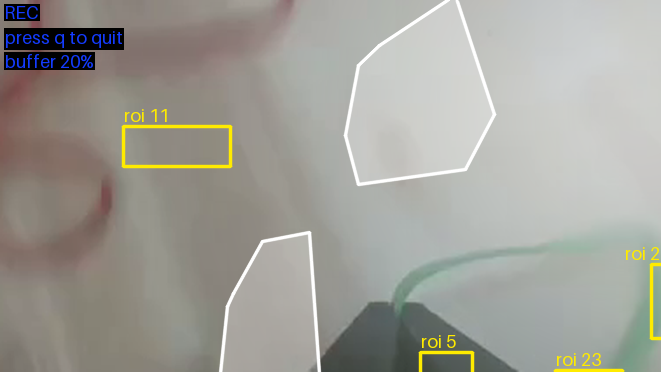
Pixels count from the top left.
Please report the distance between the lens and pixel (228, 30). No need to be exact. 156 millimetres
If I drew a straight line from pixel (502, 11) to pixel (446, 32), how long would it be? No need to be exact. 18 millimetres
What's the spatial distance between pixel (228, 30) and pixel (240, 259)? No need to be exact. 66 millimetres
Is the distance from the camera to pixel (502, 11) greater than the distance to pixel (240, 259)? Yes
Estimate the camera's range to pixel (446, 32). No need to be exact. 155 millimetres
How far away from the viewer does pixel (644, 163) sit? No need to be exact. 136 millimetres
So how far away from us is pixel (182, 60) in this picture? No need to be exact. 151 millimetres
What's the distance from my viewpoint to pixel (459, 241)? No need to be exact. 126 millimetres
